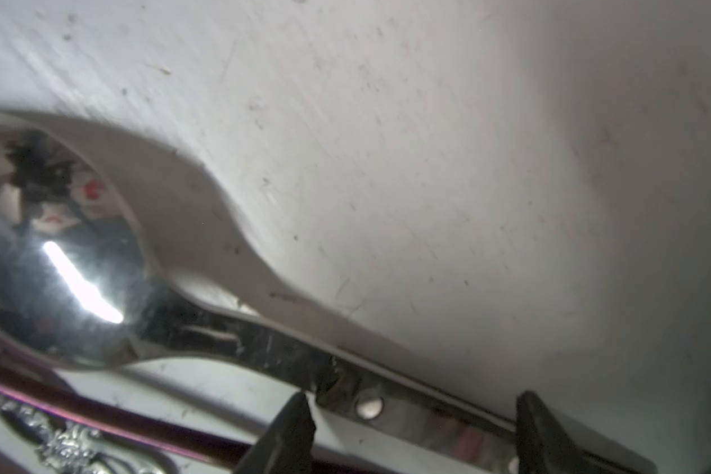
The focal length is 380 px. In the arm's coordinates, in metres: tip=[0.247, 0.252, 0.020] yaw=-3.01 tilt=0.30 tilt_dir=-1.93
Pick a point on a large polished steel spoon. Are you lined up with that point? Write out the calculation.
Large polished steel spoon: pixel (28, 237)
Where the gripper would land: (403, 390)
Offset right in the picture ≈ -0.083 m
Offset up in the picture ≈ 0.044 m
Picture right, in the arm's axes = (cos(yaw), sin(yaw)) = (cos(-3.01), sin(-3.01)) = (-0.991, -0.131)
Picture up, in the arm's axes = (-sin(yaw), cos(yaw)) = (0.131, -0.991)
Move = offset right × picture right + offset up × picture up = -0.083 × (-0.991, -0.131) + 0.044 × (0.131, -0.991) = (0.088, -0.033) m
Goal = tip + move = (0.247, 0.252) + (0.088, -0.033) = (0.335, 0.219) m
Distance to move = √(0.088² + (-0.033)²) = 0.094 m
Lined up (within 0.02 m)? 0.094 ≥ 0.02, so no
